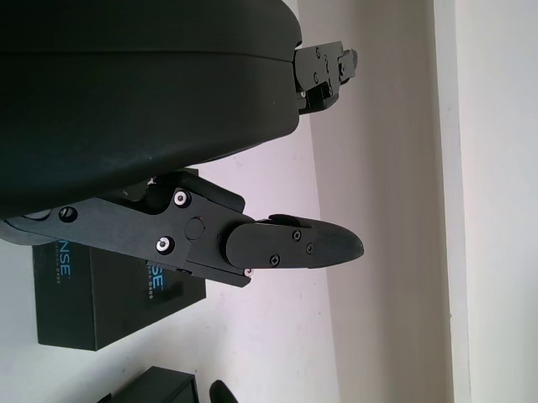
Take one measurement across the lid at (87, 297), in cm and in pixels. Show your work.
True size ≈ 6.8 cm
Endpoints: (34, 291), (181, 309)
Size in pixels = √((181 - 34)² + (309 - 291)²) = 148 px
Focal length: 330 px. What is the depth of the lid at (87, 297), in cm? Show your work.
Distance = focal length × true size / size in pixels = 330 × 6.8 / 148 = 15.2 cm
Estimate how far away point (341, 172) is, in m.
0.470
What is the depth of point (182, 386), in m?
0.173
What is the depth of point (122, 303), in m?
0.146
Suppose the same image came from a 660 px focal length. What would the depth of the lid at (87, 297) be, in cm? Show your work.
Distance = focal length × true size / size in pixels = 660 × 6.8 / 148 = 30.3 cm
